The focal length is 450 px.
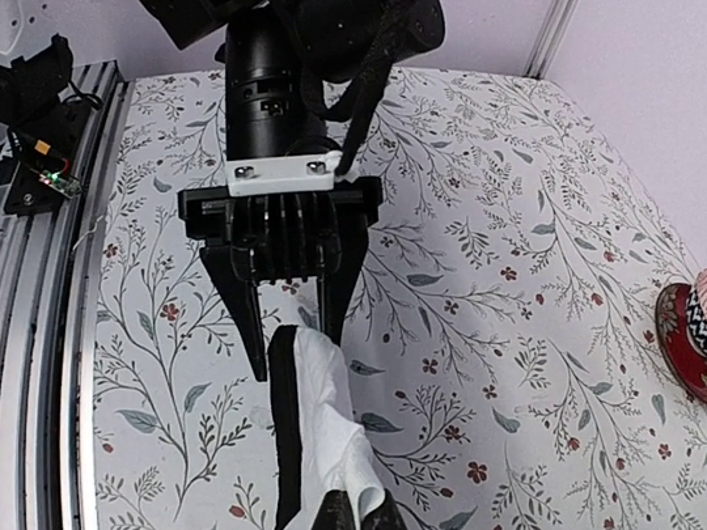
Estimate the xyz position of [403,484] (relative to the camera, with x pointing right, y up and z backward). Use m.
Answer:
(0.036, -0.155, -0.287)

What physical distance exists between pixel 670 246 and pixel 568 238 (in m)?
0.185

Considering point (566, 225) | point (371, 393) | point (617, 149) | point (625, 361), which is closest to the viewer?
point (371, 393)

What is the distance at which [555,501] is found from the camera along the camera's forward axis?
0.943ft

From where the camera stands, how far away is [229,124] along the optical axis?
0.728 feet

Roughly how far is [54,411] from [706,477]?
589mm

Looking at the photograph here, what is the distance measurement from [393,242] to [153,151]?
0.283 meters

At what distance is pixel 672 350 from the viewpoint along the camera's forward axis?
37.6 centimetres

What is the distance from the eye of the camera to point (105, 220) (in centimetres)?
38.8

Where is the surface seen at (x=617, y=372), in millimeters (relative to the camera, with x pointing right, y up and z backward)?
(251, -101, -366)

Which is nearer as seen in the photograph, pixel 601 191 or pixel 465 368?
pixel 465 368

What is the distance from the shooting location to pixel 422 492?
0.284 metres

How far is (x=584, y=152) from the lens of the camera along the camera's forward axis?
0.585 meters

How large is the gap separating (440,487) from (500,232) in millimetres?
269

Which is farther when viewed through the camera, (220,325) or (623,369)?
(623,369)

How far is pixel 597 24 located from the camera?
586 millimetres

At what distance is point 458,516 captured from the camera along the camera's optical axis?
27.6cm

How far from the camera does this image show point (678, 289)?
420 mm

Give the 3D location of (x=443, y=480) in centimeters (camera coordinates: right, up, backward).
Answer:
(6.5, -15.5, -29.1)

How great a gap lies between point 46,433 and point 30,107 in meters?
0.303

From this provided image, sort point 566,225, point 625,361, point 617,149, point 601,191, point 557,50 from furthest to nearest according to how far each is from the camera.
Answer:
point 557,50 > point 617,149 > point 601,191 > point 566,225 > point 625,361

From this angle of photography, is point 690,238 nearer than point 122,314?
No

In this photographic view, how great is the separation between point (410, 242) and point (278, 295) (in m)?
0.137
